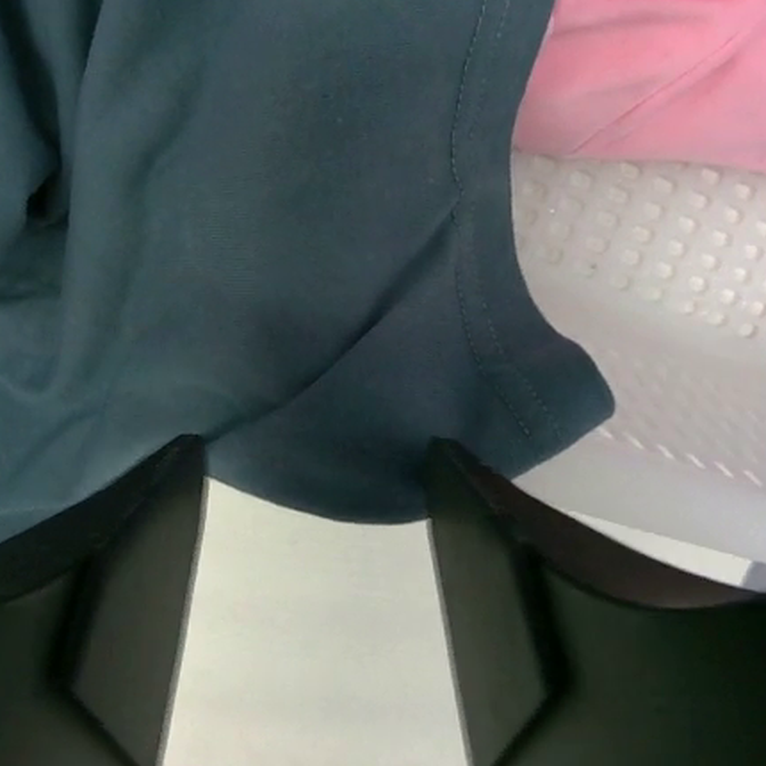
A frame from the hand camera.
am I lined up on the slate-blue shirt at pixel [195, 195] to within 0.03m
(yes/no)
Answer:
no
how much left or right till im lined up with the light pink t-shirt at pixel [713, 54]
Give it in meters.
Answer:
right: 0.119m
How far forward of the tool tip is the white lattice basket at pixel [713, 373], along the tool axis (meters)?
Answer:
0.087m
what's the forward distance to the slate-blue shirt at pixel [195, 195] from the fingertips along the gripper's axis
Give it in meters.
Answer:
0.040m
